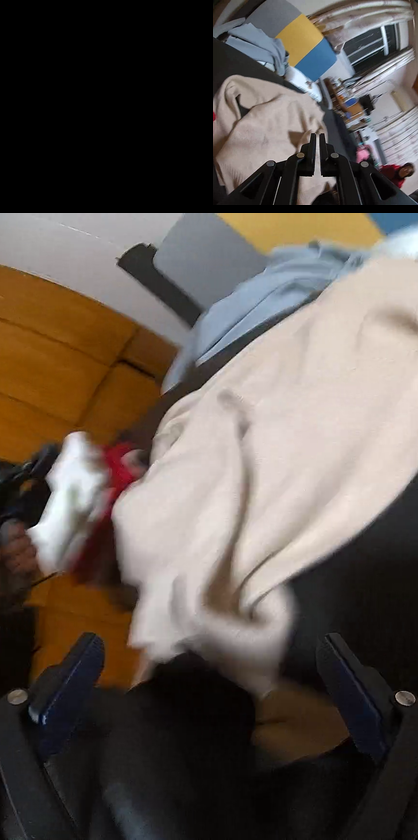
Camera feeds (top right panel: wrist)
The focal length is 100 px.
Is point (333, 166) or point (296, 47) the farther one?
point (296, 47)

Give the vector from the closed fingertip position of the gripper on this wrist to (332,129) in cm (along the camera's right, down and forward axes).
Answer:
(12.2, 15.7, 56.5)

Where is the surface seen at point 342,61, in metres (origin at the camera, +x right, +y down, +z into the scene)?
(0.447, -0.710, 1.519)

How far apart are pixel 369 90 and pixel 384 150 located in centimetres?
200.3

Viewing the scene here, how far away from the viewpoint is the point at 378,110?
2.802m

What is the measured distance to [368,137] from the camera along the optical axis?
8.553 feet

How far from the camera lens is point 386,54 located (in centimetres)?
148.0

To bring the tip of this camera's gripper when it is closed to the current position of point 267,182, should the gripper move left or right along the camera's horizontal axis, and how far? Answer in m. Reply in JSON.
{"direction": "left", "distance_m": 0.038}

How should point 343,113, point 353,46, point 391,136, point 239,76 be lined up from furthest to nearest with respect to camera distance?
point 391,136 > point 343,113 > point 353,46 > point 239,76

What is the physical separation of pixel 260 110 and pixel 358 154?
39.22 inches

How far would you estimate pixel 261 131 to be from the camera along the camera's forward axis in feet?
0.789

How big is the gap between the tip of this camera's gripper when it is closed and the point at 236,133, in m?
0.209

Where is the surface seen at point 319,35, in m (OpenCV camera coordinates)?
(0.042, -0.726, 0.861)

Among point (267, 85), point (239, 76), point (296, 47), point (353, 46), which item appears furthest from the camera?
point (353, 46)

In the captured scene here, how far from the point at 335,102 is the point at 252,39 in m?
1.344

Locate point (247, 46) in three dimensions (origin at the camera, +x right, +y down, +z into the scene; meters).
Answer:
(-0.436, -0.368, 0.433)

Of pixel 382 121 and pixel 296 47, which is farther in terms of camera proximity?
pixel 382 121

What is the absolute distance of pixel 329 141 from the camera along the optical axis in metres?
0.557

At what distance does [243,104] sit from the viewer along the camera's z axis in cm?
23.3

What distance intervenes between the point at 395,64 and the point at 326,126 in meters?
1.987

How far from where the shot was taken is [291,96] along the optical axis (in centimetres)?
44.5

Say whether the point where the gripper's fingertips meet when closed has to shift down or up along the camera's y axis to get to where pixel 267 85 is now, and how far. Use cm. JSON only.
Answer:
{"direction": "up", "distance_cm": 11.6}

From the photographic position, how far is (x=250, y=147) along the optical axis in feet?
0.603

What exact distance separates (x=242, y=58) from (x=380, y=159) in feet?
11.713

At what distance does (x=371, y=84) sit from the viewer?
1.757 meters

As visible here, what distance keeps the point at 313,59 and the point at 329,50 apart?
0.230 m

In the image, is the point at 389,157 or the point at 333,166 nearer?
the point at 333,166
